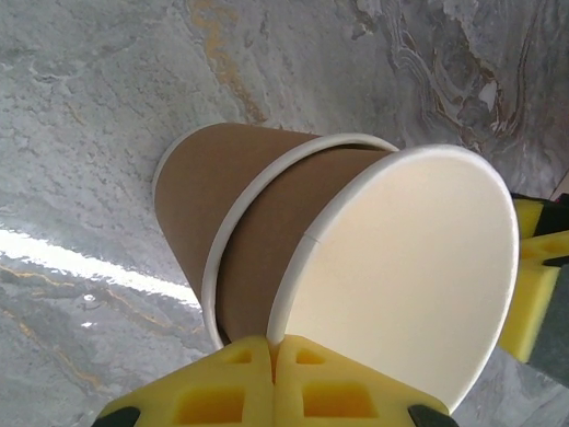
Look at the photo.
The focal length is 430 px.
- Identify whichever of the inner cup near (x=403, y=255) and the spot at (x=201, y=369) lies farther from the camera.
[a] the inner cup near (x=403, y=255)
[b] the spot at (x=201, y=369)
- [a]
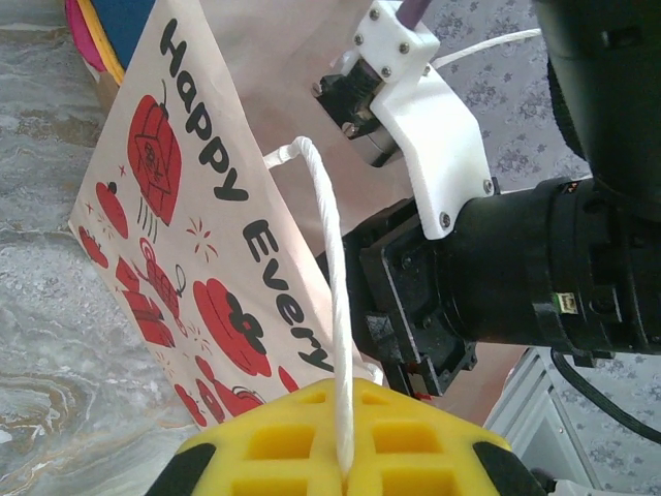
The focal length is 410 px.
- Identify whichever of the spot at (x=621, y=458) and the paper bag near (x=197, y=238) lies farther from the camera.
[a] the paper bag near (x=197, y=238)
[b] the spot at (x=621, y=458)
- [b]
